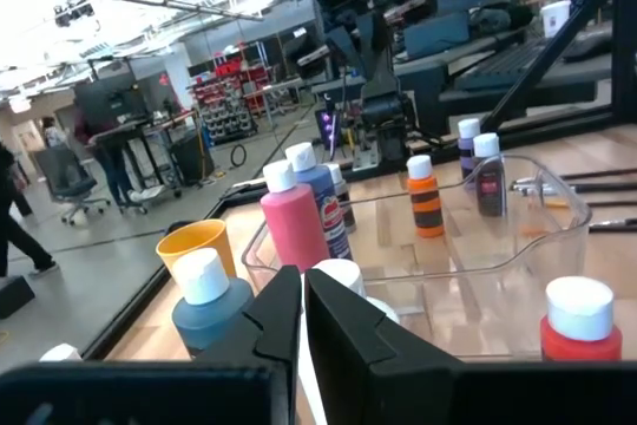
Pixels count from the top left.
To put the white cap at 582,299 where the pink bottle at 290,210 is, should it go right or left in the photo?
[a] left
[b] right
a
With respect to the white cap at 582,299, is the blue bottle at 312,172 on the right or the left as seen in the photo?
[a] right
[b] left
b
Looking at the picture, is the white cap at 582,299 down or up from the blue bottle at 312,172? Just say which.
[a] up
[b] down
b
